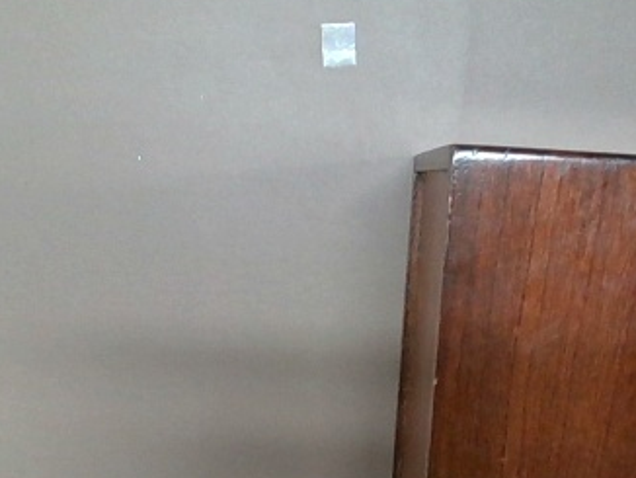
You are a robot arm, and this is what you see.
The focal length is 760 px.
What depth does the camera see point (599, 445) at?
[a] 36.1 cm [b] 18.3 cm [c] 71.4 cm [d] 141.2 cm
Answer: [a]
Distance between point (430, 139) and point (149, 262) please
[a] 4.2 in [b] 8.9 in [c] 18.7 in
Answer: [b]
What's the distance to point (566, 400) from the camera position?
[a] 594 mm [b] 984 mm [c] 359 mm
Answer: [c]
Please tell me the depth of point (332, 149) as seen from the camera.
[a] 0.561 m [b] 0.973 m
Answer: [a]
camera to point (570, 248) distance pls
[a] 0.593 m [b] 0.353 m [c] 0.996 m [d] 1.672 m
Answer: [b]
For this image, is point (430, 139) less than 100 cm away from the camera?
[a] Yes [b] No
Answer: [a]
